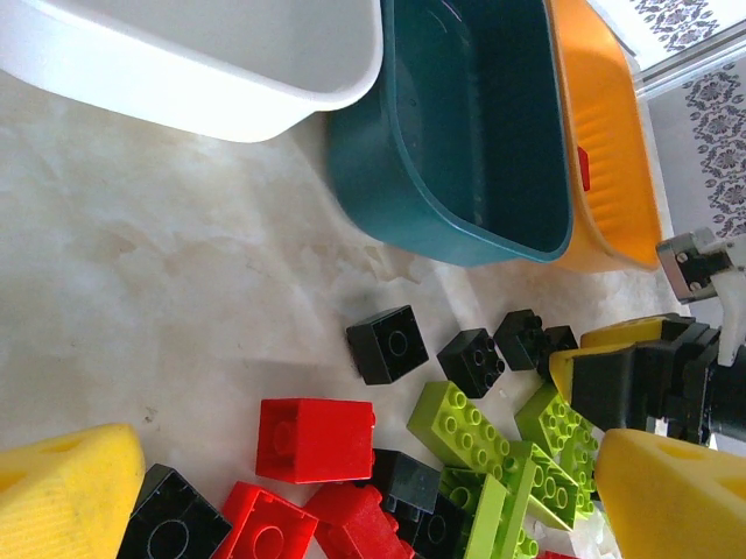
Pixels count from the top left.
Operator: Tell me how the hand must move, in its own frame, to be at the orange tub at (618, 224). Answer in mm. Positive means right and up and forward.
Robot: [+242, -70, +354]
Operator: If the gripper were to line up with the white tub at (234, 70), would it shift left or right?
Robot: left
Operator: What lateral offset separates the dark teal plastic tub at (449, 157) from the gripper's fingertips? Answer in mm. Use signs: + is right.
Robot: +58
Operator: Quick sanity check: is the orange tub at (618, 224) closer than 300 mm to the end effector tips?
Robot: no
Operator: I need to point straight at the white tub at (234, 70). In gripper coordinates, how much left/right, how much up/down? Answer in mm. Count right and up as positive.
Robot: [-44, +69]
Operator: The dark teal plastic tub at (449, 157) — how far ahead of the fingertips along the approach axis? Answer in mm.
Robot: 267
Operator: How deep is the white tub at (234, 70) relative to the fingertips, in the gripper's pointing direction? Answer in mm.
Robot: 95
